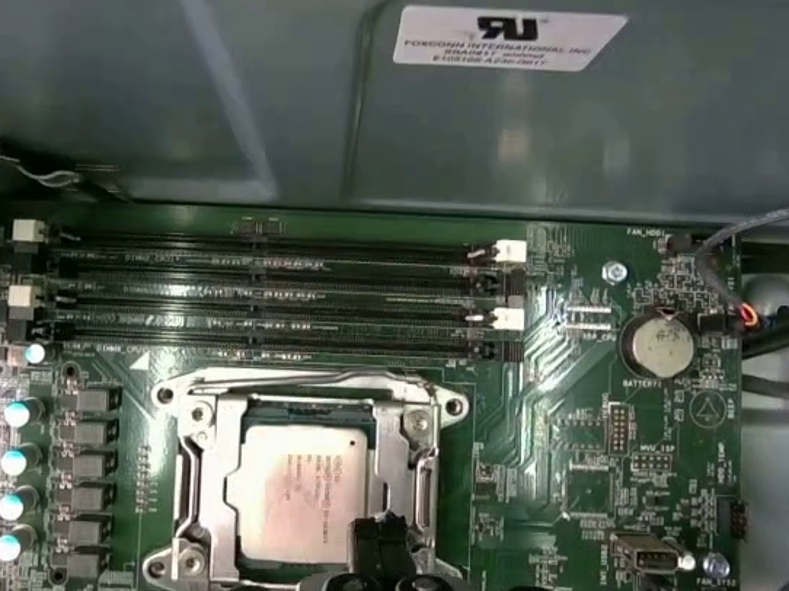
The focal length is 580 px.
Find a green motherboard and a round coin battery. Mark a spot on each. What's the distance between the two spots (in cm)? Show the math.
Green motherboard: pixel (568, 422), depth ≈ 18.8 cm
Round coin battery: pixel (660, 344), depth ≈ 18.4 cm
Offset in the image plane ≈ 3.8 cm
Depth offset = 18.8 − 18.4 = 0.4 cm
Distance = √(offset in the image plane² + depth offset²) = √(3.8² + 0.4²) = 3.8 cm
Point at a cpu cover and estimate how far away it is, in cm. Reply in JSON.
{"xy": [411, 428], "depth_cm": 18.1}
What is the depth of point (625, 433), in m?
0.188
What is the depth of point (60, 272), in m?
0.182
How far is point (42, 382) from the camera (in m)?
0.188
